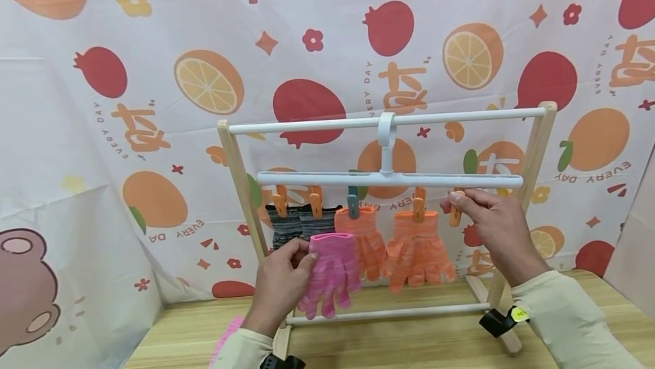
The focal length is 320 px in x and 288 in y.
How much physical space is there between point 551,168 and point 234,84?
0.618m

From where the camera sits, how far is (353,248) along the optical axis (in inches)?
19.33

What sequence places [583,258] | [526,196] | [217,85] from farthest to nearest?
1. [583,258]
2. [217,85]
3. [526,196]

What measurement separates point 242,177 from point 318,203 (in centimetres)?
11.3

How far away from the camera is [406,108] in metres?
0.522

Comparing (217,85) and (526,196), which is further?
(217,85)

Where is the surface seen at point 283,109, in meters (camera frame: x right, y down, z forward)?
(-0.069, -0.131, 0.522)

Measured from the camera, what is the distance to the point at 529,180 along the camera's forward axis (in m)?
0.454

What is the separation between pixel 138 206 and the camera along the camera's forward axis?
0.616 m

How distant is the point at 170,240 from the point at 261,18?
1.583 feet

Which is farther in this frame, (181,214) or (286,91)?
(181,214)

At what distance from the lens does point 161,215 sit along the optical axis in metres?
0.628

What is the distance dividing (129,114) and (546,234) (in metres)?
0.856

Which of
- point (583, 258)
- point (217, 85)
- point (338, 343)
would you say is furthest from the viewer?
point (583, 258)

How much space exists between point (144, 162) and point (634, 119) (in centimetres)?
88.7

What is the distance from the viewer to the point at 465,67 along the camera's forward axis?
1.644 ft

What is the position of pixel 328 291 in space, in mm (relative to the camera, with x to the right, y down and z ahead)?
(2, 188, 493)

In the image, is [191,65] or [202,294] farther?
[202,294]

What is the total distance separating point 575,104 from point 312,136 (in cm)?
48.5

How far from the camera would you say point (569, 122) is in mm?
573

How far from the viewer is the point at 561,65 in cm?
52.0

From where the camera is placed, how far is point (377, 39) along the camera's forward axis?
0.483 meters

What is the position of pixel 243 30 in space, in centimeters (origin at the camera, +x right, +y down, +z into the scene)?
(-11.6, -23.8, 47.3)
